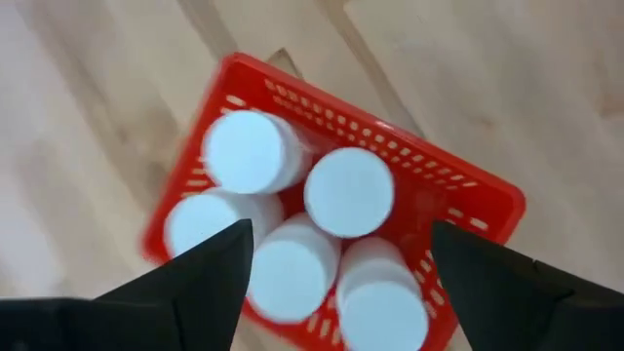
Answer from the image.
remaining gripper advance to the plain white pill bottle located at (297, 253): 1.6 cm
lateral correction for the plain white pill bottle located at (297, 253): Left
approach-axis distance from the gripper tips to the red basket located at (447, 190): 7.1 cm
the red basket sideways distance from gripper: Right 6.5 cm
